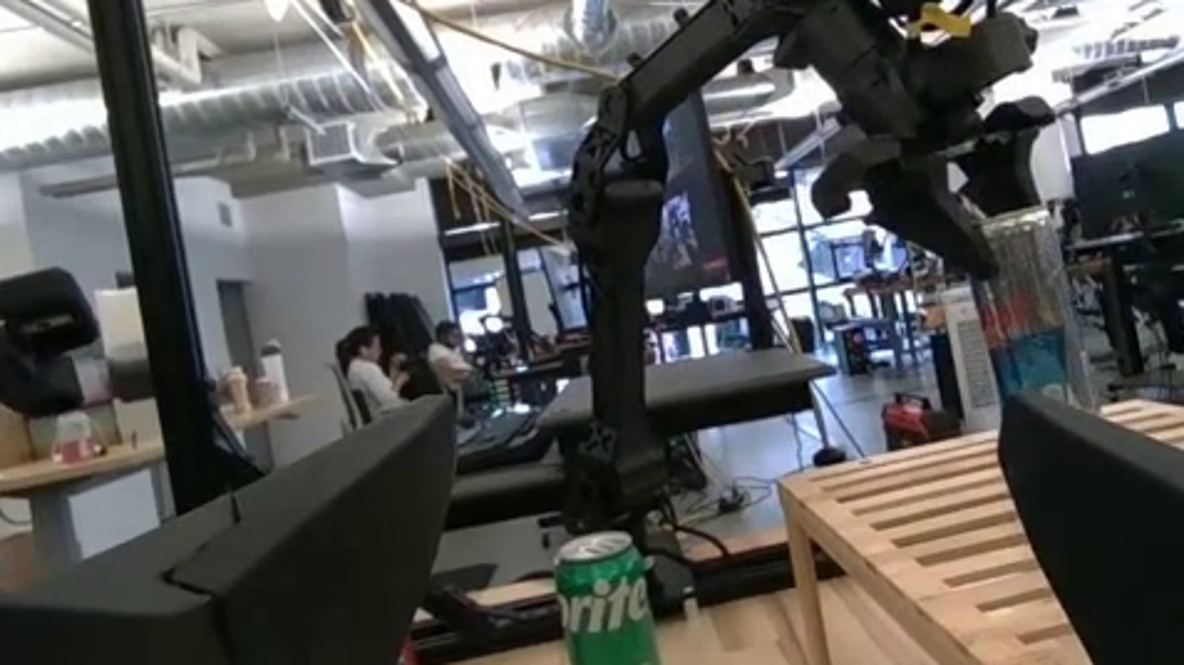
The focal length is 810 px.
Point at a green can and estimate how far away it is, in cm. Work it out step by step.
Location: (609, 629)
Edges: (566, 635), (652, 622)
Apparent size = sqrt((652 - 566)^2 + (635 - 622)^2) = 87 px
Physical size ≈ 6.1 cm
Distance = focal length * physical size / apparent size = 810 * 6.1 / 87 = 56.8 cm
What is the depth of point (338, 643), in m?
0.076
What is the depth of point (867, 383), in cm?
520.7
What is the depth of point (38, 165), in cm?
420.0
